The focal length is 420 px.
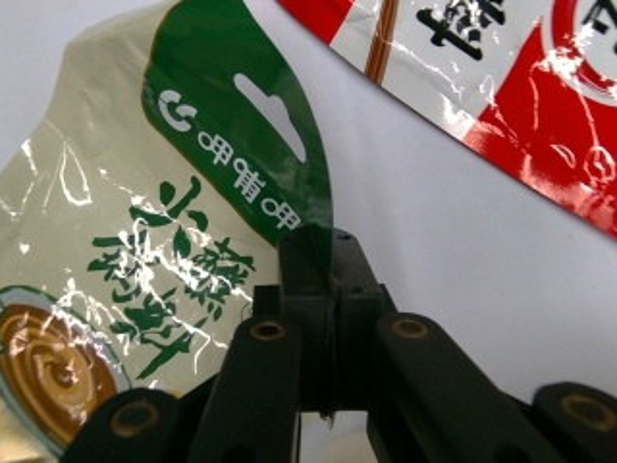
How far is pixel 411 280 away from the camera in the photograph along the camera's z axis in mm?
155

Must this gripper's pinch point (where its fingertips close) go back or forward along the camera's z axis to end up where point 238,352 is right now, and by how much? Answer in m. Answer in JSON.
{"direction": "back", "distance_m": 0.048}

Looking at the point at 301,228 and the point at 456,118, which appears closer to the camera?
the point at 301,228

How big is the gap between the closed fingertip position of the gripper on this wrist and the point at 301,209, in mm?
15

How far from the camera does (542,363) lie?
0.515ft

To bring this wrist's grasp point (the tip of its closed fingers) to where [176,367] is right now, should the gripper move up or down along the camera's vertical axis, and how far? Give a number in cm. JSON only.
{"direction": "down", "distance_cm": 3.6}

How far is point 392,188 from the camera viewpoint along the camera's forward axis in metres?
0.15

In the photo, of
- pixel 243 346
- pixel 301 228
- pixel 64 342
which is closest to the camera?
pixel 243 346

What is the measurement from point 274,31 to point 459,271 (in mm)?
110

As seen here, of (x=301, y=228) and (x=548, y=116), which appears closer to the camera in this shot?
(x=301, y=228)

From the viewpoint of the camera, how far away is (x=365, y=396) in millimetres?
81

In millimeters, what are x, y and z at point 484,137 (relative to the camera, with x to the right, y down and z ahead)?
(62, -33, 153)

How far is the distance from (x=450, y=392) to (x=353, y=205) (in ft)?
0.33

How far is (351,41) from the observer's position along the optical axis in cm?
14.6

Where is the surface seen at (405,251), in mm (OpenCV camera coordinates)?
(35, 7, 155)

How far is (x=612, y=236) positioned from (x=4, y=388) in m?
0.22

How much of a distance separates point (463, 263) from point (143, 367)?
11.7 centimetres

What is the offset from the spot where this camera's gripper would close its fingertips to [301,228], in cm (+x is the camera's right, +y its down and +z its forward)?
(-0.3, -0.7, 0.6)

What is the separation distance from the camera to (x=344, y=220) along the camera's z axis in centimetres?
15.4

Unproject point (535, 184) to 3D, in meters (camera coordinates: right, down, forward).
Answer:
(0.080, -0.017, 0.154)

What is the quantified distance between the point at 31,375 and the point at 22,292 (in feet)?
0.10

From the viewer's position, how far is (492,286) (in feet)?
0.51

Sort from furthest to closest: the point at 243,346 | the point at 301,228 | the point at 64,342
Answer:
the point at 64,342
the point at 301,228
the point at 243,346

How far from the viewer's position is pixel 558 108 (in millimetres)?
151

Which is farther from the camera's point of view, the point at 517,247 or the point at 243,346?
the point at 517,247

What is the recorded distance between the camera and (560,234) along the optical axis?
15.6cm
